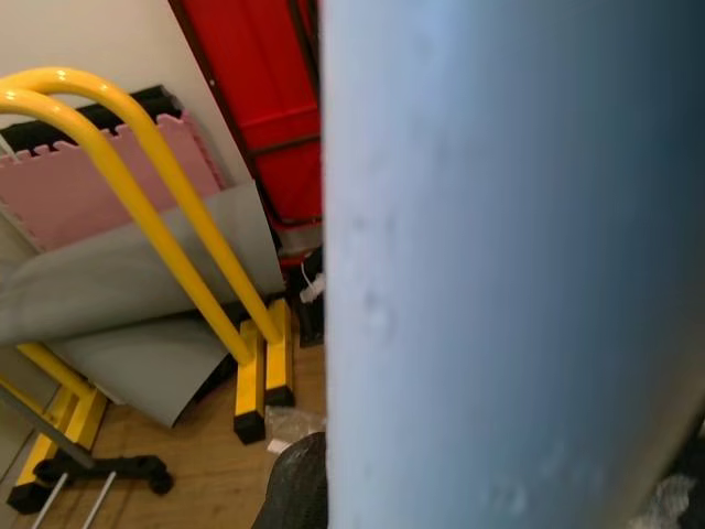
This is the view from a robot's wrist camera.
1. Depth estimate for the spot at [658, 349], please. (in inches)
Approximately 2.6 in.
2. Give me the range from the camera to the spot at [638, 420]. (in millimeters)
About 67 mm.
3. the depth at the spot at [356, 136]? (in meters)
About 0.064 m.
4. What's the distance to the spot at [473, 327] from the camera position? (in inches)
Looks like 2.1 in.
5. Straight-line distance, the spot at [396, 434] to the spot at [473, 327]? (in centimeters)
My estimate is 2.0 cm.
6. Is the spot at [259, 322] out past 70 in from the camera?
No.
